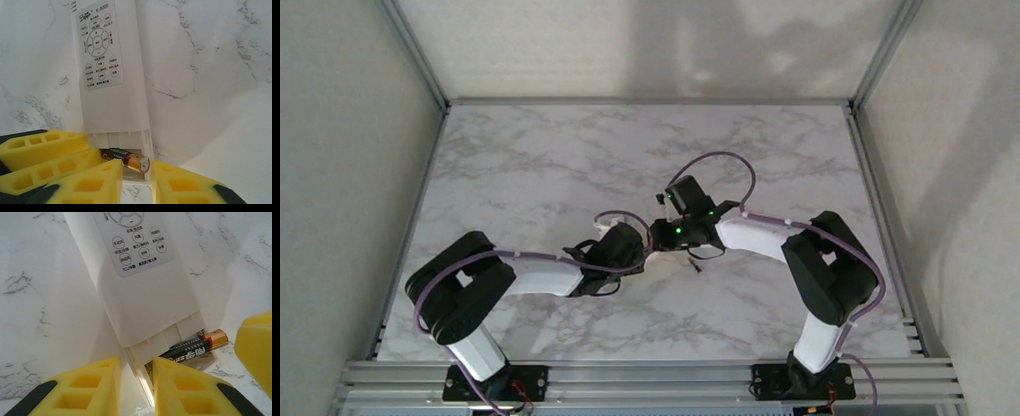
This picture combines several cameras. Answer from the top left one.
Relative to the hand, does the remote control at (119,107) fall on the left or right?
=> left
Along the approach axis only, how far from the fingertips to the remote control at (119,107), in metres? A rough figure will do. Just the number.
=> 0.03
